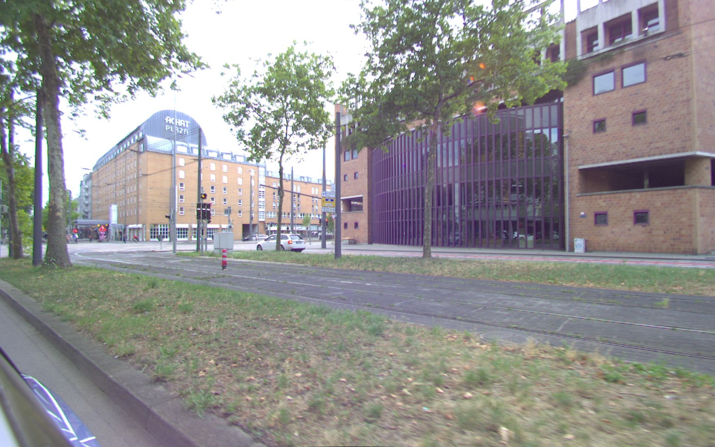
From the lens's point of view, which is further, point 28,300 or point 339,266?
point 339,266

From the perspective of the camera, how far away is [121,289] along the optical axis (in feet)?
27.1

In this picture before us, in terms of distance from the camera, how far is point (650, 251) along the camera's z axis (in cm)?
2450

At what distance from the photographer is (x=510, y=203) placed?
102 ft

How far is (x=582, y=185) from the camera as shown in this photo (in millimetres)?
28486

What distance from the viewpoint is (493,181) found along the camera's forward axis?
3523 centimetres

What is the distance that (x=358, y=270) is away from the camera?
14495 millimetres

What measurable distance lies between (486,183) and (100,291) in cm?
3367

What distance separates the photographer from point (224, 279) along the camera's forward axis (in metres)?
12.3

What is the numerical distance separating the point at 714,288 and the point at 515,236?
22.6m

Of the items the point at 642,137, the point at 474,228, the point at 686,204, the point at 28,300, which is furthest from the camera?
the point at 474,228

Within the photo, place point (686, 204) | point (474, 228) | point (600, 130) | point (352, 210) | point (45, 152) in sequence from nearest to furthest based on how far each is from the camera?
point (45, 152)
point (686, 204)
point (600, 130)
point (474, 228)
point (352, 210)

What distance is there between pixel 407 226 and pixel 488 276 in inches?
1067

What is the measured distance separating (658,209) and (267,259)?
25.0 meters

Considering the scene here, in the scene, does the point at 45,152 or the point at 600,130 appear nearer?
the point at 45,152

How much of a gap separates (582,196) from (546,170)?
3.43 meters

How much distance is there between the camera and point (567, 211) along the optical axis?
28.7 meters

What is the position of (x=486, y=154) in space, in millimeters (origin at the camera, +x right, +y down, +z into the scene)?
(11639, -5736, 32101)

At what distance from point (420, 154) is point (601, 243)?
17.0 meters

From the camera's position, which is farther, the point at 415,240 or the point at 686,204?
the point at 415,240

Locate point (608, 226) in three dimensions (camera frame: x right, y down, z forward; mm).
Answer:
(18264, 280, 26473)

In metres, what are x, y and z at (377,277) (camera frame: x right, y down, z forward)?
(0.82, 1.74, 12.02)

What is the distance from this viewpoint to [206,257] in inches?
990
